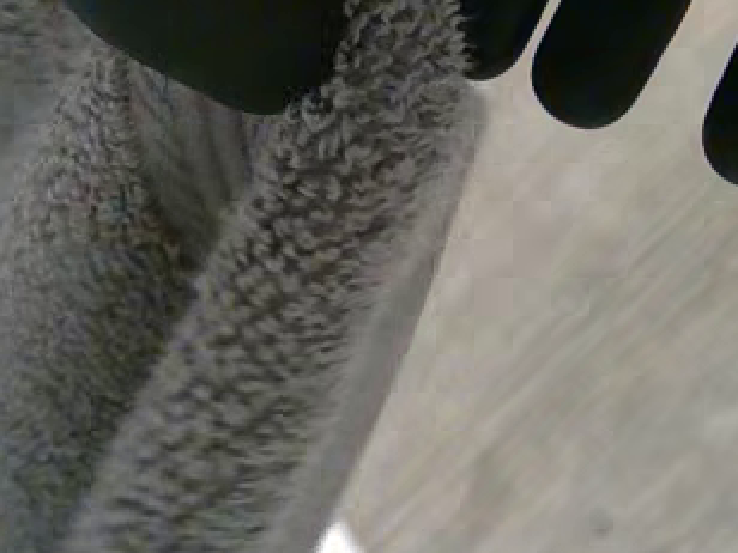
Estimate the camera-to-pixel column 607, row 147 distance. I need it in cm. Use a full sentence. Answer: Seen from the camera, pixel column 607, row 147 lies at a depth of 64.8 cm.
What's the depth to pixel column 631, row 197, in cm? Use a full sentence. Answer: The camera sees pixel column 631, row 197 at a depth of 63.4 cm.
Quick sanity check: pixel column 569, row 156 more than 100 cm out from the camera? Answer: No
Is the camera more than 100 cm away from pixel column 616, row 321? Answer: No
